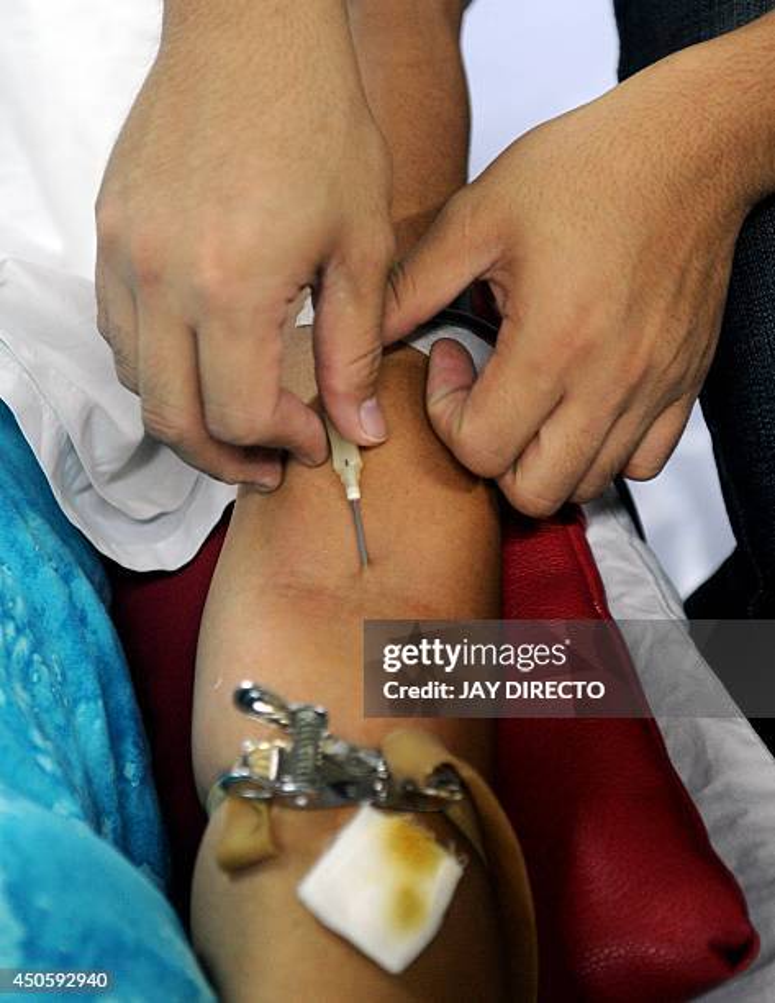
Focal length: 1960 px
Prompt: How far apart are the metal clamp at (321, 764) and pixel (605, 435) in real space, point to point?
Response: ~6.5 in

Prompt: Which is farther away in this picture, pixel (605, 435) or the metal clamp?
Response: pixel (605, 435)

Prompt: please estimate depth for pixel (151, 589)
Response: ~28.3 in

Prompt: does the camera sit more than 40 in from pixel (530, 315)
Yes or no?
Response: no

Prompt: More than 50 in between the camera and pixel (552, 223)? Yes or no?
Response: no

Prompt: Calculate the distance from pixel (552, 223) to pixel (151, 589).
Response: ~7.9 in

